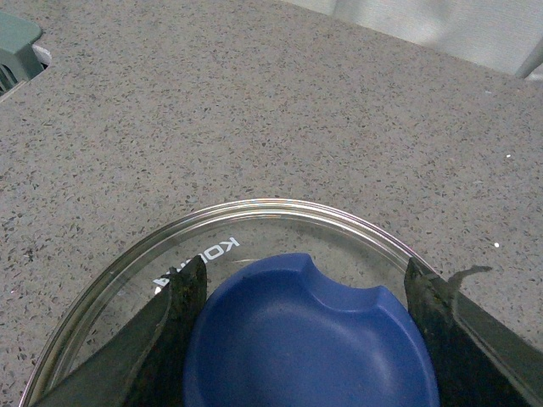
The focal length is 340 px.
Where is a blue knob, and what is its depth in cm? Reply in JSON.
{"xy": [305, 340], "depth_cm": 8.7}
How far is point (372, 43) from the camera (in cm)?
31.2
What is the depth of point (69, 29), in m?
0.268
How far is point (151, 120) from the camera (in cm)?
22.1
